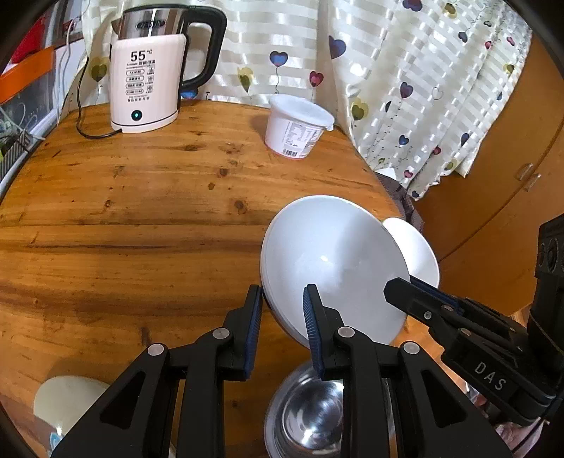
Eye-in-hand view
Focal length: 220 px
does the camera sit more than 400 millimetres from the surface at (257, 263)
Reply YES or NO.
NO
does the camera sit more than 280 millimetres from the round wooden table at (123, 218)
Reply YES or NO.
NO
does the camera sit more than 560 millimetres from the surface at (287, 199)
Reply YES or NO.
NO
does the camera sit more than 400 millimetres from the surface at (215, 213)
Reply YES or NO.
NO
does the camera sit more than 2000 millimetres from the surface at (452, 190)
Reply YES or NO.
NO
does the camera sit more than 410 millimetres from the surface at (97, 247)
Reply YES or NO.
NO
